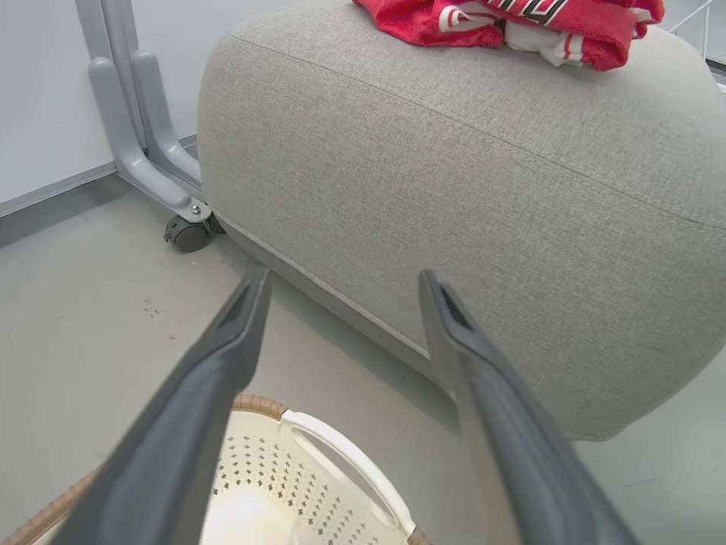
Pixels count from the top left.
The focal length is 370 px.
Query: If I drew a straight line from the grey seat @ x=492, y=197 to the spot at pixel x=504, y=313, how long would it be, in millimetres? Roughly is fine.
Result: 93
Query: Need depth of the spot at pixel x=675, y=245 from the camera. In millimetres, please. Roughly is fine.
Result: 245
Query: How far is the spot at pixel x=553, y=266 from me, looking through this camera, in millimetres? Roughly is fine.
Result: 268
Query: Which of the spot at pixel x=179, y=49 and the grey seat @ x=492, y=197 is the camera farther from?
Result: spot at pixel x=179, y=49
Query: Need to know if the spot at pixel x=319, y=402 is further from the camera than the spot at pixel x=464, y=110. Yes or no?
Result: Yes.
